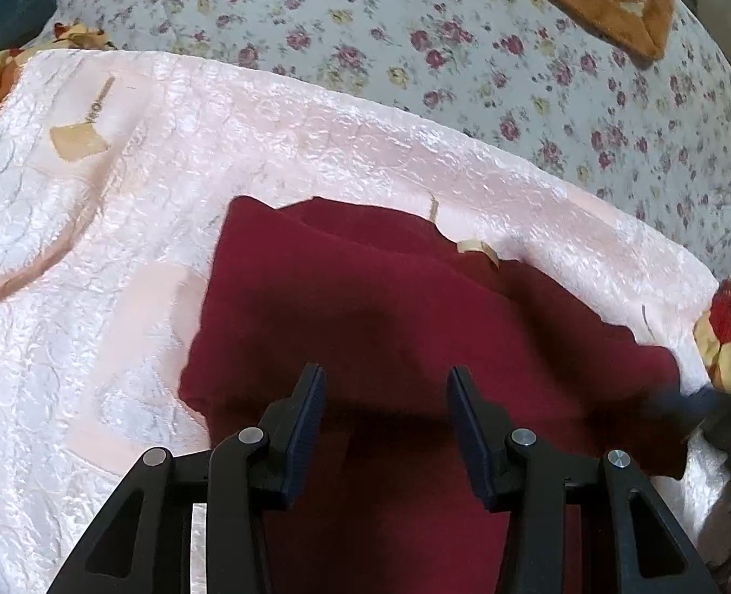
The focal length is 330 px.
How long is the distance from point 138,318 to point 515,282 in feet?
1.009

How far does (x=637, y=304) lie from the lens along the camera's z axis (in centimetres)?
38.1

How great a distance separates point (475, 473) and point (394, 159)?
293 millimetres

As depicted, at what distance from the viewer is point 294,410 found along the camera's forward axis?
9.1cm

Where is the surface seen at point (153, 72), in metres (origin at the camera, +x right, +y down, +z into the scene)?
(-0.219, -0.225, 0.229)

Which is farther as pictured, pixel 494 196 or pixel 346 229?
pixel 494 196

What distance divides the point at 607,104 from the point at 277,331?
0.469 metres

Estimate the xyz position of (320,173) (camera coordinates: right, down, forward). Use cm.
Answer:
(-4.4, -11.9, 30.6)

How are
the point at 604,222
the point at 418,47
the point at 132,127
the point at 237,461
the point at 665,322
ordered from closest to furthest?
the point at 237,461 → the point at 132,127 → the point at 418,47 → the point at 604,222 → the point at 665,322

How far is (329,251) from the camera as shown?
201mm

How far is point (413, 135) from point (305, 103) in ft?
0.356

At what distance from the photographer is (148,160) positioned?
23.9cm

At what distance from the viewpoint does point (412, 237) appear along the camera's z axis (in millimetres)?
268

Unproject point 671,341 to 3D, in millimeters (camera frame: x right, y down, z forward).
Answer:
(490, 73, 365)

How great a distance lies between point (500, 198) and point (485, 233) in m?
0.042

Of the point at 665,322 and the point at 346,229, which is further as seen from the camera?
the point at 665,322

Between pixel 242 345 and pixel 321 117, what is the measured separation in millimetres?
231

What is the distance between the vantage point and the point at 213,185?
0.252m

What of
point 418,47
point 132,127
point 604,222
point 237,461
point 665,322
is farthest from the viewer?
point 665,322

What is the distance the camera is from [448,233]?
1.077ft

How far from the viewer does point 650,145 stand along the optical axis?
0.323m

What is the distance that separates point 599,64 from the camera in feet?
0.888
